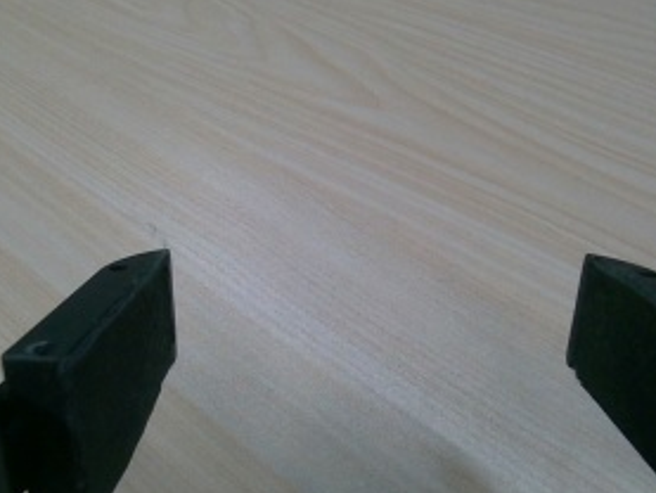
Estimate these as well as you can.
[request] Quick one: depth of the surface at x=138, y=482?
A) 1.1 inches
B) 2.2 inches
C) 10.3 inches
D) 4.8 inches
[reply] D
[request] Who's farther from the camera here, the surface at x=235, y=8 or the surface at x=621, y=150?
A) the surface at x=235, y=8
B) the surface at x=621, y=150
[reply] A
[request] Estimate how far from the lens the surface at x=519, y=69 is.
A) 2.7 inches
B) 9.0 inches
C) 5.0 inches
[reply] B
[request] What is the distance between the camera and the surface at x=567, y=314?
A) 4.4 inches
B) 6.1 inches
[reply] B
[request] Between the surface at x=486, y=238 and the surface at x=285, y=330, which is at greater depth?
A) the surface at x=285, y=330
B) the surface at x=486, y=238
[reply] B
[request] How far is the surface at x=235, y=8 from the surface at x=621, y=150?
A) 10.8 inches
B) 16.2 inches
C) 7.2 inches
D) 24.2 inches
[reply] C
